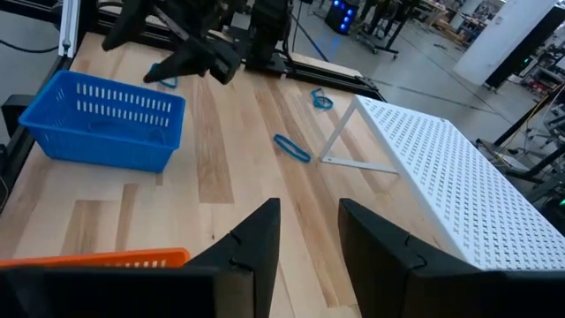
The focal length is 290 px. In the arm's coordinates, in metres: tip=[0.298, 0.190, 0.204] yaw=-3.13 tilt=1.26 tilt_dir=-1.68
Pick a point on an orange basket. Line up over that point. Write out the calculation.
Orange basket: pixel (105, 259)
Going straight down, the gripper lands: below the picture
Offset right in the picture ~ -0.102 m
Offset up in the picture ~ 0.050 m
Picture right, in the arm's axes = (cos(yaw), sin(yaw)) = (cos(-3.13), sin(-3.13)) = (-1.000, -0.012)
Picture up, in the arm's axes = (-sin(yaw), cos(yaw)) = (0.012, -1.000)
Move = offset right * picture right + offset up * picture up = -0.102 * (-1.000, -0.012) + 0.050 * (0.012, -1.000) = (0.103, -0.049) m
Target = tip + move = (0.298, 0.190) + (0.103, -0.049) = (0.401, 0.141) m
Distance to move = sqrt(0.103**2 + (-0.049)**2) = 0.114 m
Lined up to begin with (within 0.02 m)? 0.114 >= 0.02, so no
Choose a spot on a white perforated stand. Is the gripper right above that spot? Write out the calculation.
White perforated stand: pixel (441, 168)
Going straight down, the gripper lands: below the picture
Offset right in the picture ~ 0.241 m
Offset up in the picture ~ 0.210 m
Picture right, in the arm's axes = (cos(yaw), sin(yaw)) = (cos(-3.13), sin(-3.13)) = (-1.000, -0.012)
Picture up, in the arm's axes = (-sin(yaw), cos(yaw)) = (0.012, -1.000)
Move = offset right * picture right + offset up * picture up = 0.241 * (-1.000, -0.012) + 0.210 * (0.012, -1.000) = (-0.238, -0.213) m
Target = tip + move = (0.298, 0.190) + (-0.238, -0.213) = (0.060, -0.023) m
Distance to move = sqrt((-0.238)**2 + (-0.213)**2) = 0.319 m
Lined up (within 0.02 m)? 0.319 >= 0.02, so no
